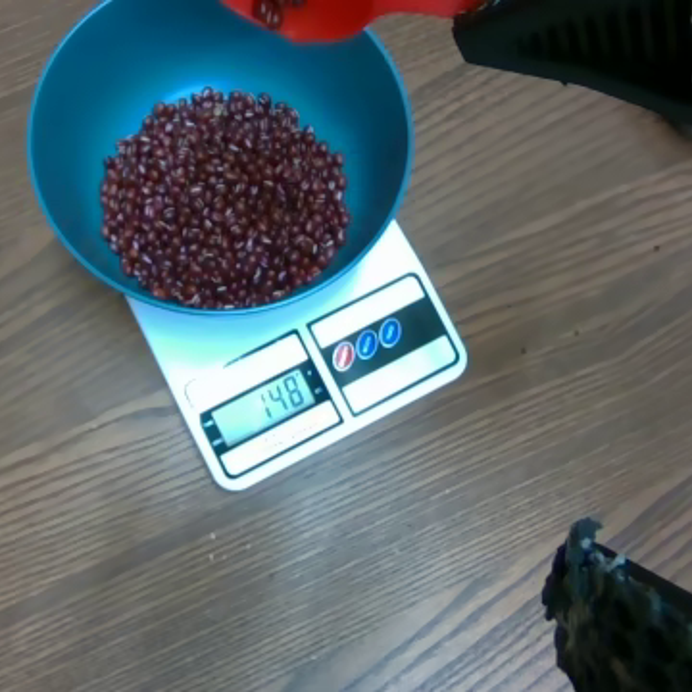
Give the end-effector-frame move to the smooth round blue bowl at column 62, row 116, all three parts. Give it in cm. Answer: That's 9.4cm left, 4.1cm up and 23.7cm forward.
if the hand moves 12cm straight ahead, does it still fall short of the flat white scale at column 316, row 391
Write 1 for yes and 0 for no. Answer: 1
does the gripper's pointing line pass within 4.4cm of the flat white scale at column 316, row 391
Write 1 for yes and 0 for no. Answer: 0
